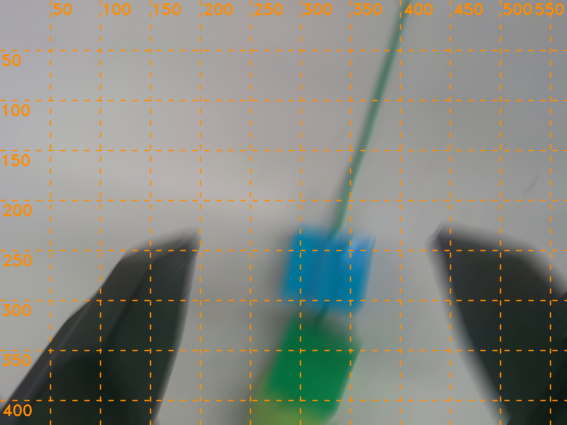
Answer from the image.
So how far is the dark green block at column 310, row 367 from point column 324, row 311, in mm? ~30 mm
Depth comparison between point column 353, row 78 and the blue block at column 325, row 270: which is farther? point column 353, row 78
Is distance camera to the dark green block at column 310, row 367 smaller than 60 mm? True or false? false
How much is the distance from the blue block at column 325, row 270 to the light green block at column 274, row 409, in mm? ~61 mm
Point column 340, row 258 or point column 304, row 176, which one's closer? point column 340, row 258
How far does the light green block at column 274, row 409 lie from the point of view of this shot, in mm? ~140 mm
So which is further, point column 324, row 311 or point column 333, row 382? point column 324, row 311
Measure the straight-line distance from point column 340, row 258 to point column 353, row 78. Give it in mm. ~93 mm
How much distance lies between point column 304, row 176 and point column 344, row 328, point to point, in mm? ~73 mm
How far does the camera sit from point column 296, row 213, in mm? ~170 mm
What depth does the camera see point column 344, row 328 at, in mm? ~156 mm
